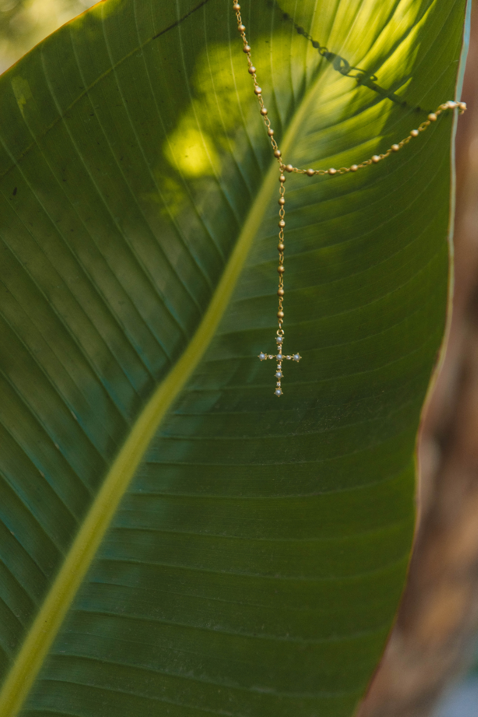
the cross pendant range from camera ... 28 centimeters
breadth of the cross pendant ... 2 centimeters
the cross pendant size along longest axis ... 3 centimeters
